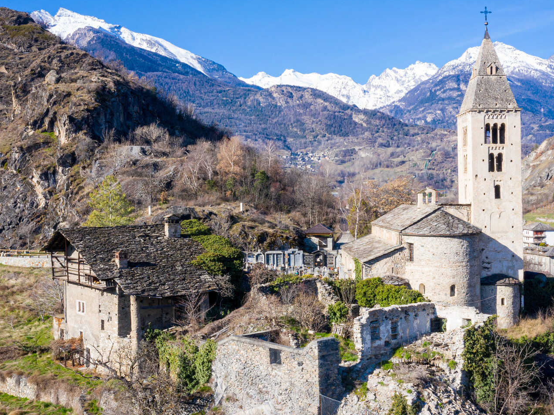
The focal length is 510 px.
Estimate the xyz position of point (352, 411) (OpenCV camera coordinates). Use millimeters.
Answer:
(2643, 7110, 17621)

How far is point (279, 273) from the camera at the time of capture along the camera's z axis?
31800mm

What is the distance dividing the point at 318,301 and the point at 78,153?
194ft

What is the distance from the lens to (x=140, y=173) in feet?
217

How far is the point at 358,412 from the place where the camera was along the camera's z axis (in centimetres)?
1748

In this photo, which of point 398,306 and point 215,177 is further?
point 215,177

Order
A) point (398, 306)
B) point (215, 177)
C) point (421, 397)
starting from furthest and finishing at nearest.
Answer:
point (215, 177) > point (398, 306) > point (421, 397)

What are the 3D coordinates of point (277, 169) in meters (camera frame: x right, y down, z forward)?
(0.06, -5.30, 70.88)

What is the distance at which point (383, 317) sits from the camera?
2040 cm

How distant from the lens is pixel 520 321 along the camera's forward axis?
33.7 m

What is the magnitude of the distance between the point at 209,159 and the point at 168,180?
242 inches

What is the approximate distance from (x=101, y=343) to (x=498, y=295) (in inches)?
983

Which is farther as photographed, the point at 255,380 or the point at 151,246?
the point at 151,246

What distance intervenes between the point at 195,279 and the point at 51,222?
47778 millimetres

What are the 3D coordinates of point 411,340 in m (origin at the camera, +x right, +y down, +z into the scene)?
(5.72, 5.68, 21.53)

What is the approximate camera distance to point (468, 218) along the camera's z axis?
37.2 metres

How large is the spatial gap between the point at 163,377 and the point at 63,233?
11.1 metres

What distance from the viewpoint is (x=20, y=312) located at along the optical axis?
37.4 meters

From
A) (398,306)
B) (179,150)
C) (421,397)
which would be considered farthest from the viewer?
(179,150)

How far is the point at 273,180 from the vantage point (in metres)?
67.0

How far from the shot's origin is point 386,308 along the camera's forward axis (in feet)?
68.6

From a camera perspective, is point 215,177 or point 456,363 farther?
point 215,177

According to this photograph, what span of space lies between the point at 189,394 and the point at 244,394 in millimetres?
3272
